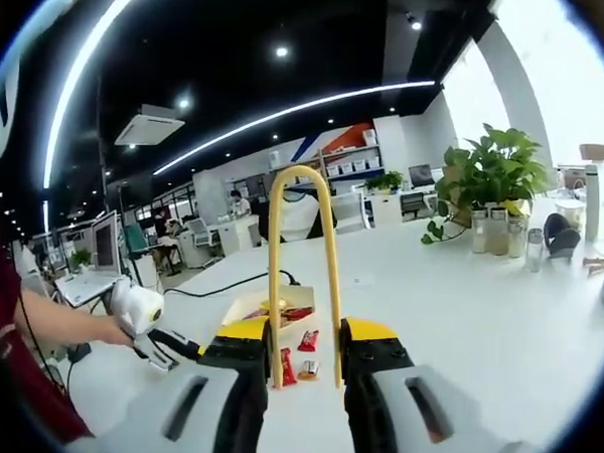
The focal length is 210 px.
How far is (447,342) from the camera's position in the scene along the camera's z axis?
0.731ft

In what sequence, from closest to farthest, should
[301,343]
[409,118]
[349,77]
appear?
[301,343], [349,77], [409,118]

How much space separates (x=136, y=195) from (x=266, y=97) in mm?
2786

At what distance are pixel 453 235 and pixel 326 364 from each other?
25.45 inches

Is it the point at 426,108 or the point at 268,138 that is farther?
the point at 268,138

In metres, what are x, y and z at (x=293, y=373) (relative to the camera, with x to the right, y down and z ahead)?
(-0.014, 0.217, 0.257)

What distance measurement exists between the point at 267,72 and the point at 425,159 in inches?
154.16

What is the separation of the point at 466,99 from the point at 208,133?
496.8 cm

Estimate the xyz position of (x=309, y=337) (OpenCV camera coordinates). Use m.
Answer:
(0.012, 0.187, 0.322)

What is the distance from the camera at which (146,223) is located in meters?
3.79

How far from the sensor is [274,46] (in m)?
1.94

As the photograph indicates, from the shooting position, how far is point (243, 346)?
2.86 inches

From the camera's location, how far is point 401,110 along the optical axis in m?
4.16

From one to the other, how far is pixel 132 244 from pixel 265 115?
324.7cm

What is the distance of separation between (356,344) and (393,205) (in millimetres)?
2789

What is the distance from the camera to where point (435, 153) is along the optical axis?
4.02m

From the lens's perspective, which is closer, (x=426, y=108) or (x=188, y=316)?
(x=188, y=316)

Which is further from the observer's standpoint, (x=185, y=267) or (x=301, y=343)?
(x=185, y=267)

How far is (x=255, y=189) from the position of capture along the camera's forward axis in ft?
13.36

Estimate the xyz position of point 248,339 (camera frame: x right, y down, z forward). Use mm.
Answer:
(-23, 48, 79)

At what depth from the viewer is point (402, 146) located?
4297mm

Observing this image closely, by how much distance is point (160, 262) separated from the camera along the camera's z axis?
390.0 centimetres

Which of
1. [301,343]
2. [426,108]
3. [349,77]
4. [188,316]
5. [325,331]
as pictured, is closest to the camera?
[301,343]
